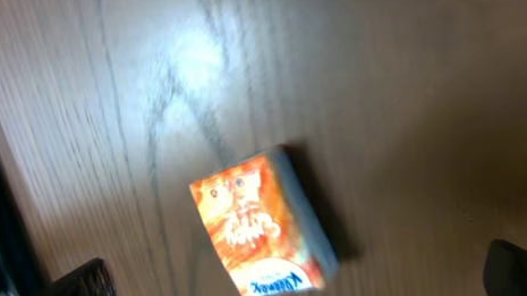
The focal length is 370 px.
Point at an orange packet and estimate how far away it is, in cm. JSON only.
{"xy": [272, 247], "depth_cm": 18.2}
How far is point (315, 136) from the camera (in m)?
0.194
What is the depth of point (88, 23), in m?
0.216
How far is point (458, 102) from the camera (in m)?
0.169
